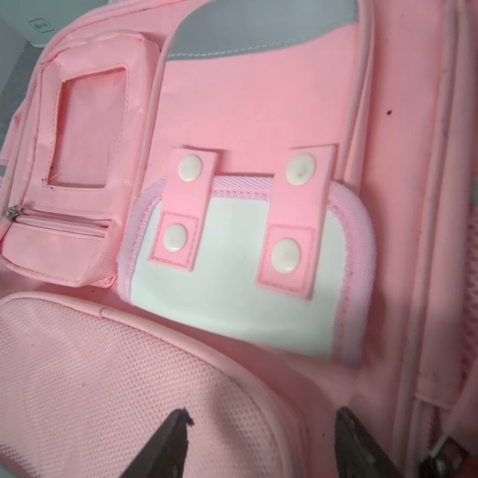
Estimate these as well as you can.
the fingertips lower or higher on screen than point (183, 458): higher
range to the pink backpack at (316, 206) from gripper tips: 6.5 centimeters
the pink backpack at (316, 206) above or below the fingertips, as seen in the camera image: above
